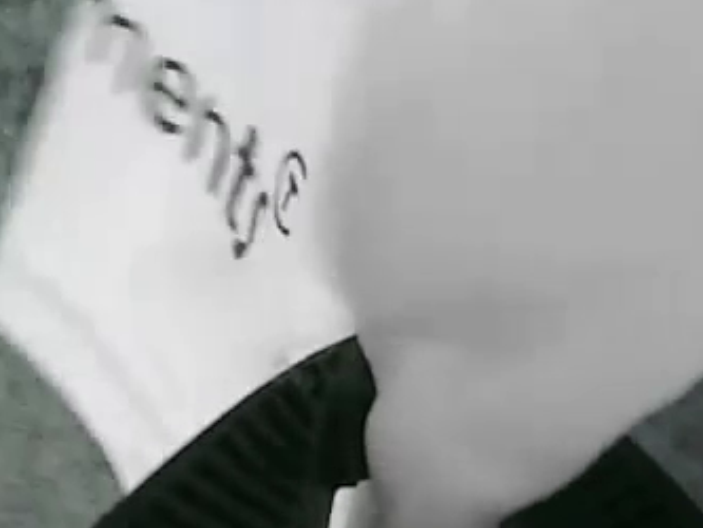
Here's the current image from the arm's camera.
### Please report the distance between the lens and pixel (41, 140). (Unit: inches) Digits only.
9

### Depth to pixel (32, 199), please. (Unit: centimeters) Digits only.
22

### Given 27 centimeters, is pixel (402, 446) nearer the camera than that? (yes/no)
Yes

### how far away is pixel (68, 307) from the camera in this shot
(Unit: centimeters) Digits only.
24

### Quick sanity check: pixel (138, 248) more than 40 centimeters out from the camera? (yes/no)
No

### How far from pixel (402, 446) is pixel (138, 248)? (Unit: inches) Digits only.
4

